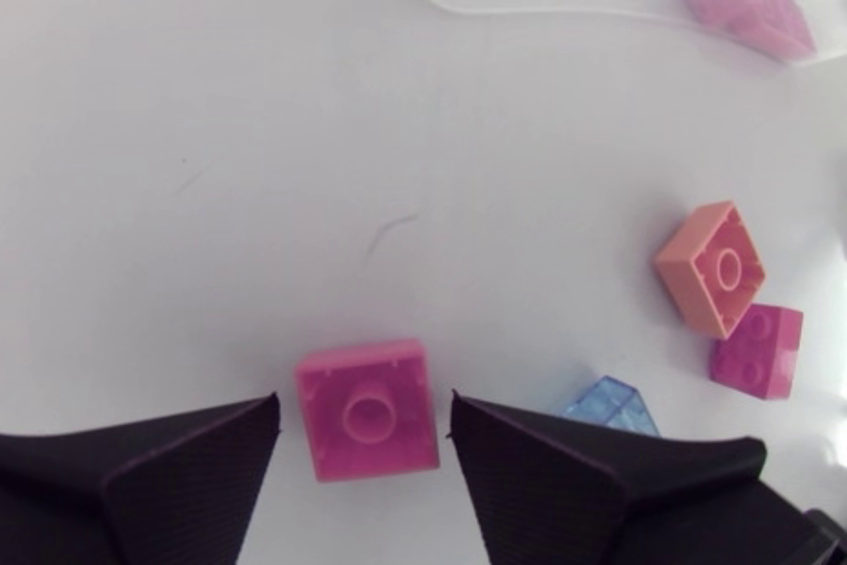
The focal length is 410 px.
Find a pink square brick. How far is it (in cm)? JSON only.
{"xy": [363, 383], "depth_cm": 9.9}
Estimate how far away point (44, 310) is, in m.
0.123
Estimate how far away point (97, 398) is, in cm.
12.4
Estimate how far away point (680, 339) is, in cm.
11.4
